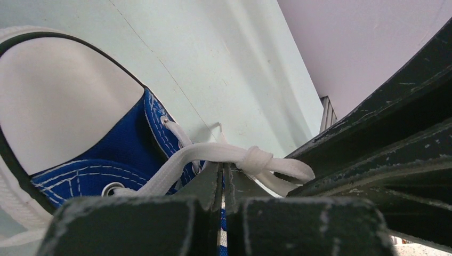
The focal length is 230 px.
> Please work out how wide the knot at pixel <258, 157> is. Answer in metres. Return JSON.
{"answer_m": 0.013}
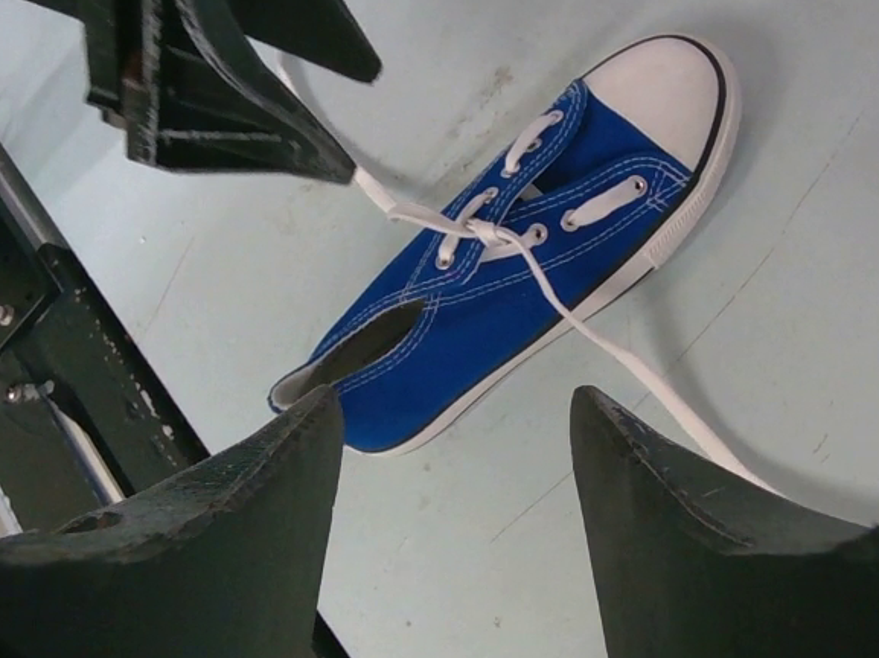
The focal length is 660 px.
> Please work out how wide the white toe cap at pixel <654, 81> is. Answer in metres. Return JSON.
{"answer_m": 0.052}
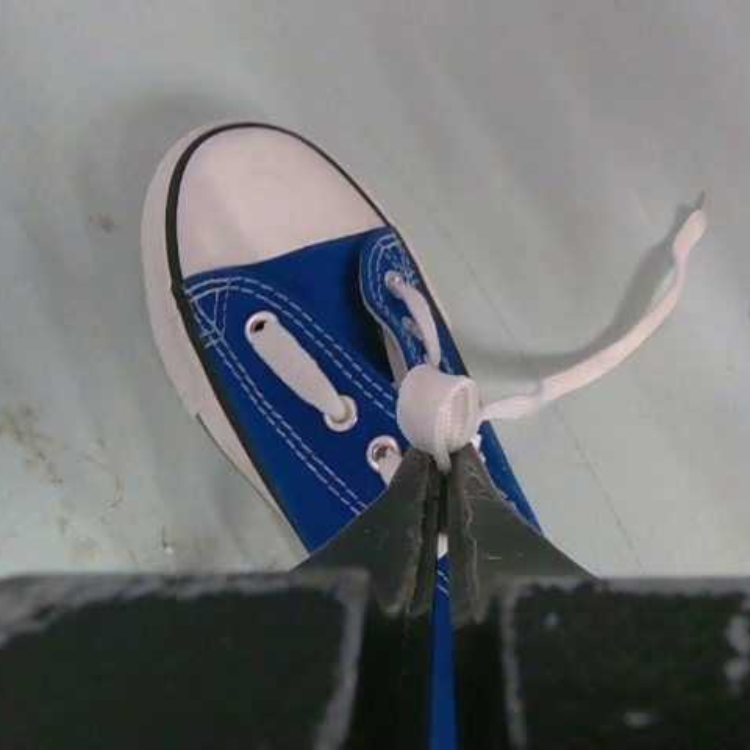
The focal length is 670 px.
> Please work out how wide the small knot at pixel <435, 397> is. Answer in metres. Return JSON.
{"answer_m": 0.017}
